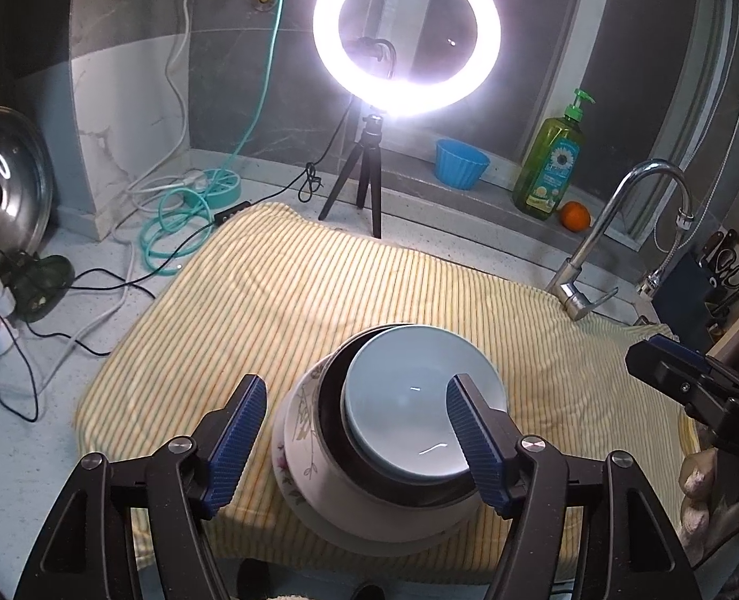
How far is point (x=543, y=452) from me, looking through this camera? Report lengths in cm. A rough figure will do. Tell me briefly.

7 cm or so.

Camera distance of the striped towel at (x=310, y=291)? Report lengths in cm. A rough figure will do. Tell me briefly.

40 cm, roughly.

Give me the depth of point (x=210, y=330). Report lengths in cm. A rough figure will do. Tell me briefly.

Close to 33 cm.

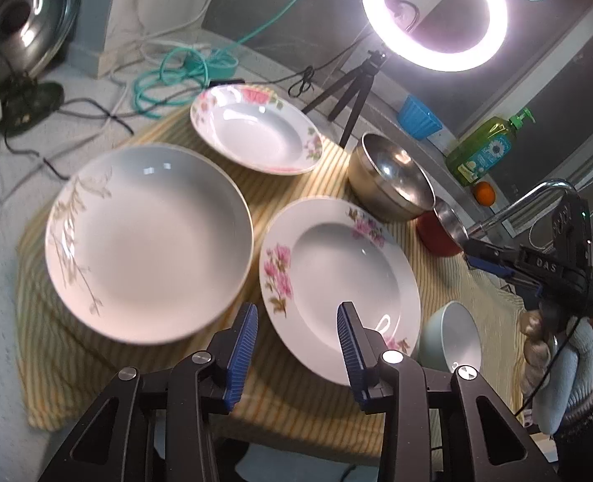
How far is the pink-flowered plate at (x=341, y=283) from me, looking through this camera? Report lengths in cm. A rough figure will do. Tell me briefly.

27 cm or so.

Camera distance of point (x=363, y=102)? Report lengths in cm. A rough figure will do. Tell me briefly.

42 cm, roughly.

Give me the depth of point (x=366, y=450). Report lengths in cm. A rough figure will do. Tell me briefly.

Close to 19 cm.

